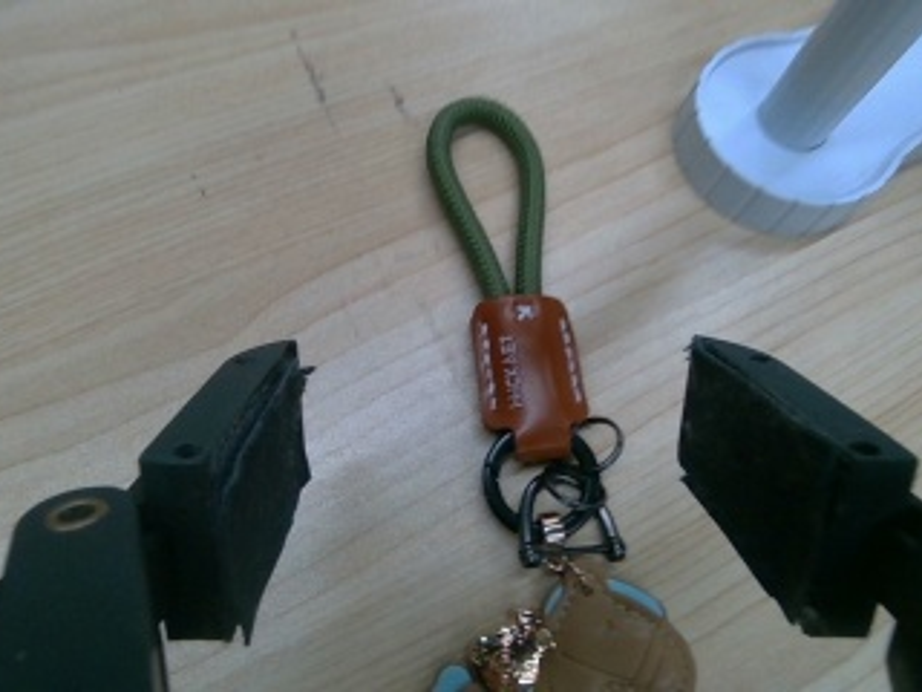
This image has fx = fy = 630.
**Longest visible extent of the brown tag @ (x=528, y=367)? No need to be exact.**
0.04 metres

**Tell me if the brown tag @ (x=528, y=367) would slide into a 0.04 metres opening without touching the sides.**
yes

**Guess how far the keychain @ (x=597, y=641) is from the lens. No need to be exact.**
0.13 metres

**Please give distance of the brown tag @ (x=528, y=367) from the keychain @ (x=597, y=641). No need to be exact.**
0.06 metres

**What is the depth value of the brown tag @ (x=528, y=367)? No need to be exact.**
0.15 metres

